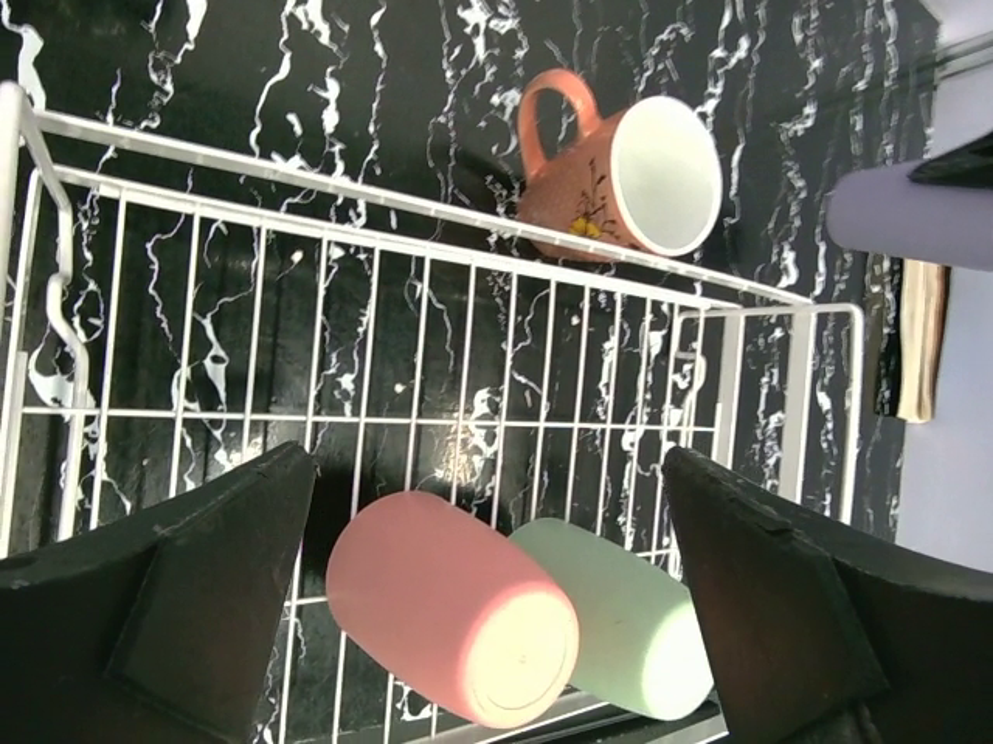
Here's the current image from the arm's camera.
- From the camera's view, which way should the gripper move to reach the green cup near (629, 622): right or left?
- Right.
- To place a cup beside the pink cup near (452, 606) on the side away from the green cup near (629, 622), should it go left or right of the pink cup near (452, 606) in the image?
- Left.
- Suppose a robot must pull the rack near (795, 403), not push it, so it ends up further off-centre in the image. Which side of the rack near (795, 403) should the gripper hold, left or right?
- Right.
